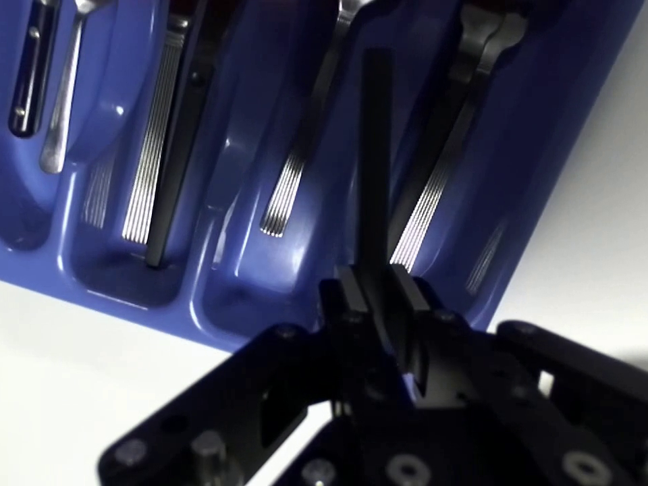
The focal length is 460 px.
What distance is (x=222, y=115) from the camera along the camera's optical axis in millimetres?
236

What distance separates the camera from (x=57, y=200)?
0.710 ft

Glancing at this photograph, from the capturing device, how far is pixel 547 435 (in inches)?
3.15

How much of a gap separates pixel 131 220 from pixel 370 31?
16.1cm

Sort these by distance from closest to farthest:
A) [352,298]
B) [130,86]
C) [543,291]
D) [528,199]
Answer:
[352,298] → [528,199] → [130,86] → [543,291]

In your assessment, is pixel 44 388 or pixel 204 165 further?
pixel 44 388

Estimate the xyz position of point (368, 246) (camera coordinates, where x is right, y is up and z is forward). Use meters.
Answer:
(0.016, -0.001, 0.168)

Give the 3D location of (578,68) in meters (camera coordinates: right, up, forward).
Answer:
(0.106, 0.073, 0.204)

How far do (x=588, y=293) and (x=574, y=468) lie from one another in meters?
0.223

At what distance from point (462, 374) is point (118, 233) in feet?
0.697

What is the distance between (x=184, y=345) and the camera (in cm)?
28.0

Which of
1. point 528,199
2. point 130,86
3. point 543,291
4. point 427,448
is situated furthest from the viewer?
point 543,291

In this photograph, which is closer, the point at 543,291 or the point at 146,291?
the point at 146,291

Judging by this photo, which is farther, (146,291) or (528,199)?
(146,291)

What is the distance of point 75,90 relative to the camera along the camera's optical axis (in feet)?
0.774

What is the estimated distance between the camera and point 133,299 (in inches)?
9.22

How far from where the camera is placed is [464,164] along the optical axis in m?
0.247

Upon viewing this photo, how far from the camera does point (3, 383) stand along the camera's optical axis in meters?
0.288

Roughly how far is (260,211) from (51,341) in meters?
0.161

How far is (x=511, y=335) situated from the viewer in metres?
0.123

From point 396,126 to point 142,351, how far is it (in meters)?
0.201

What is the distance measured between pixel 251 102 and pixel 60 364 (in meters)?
0.207

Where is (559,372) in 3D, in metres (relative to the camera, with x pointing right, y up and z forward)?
(0.055, -0.030, 0.114)
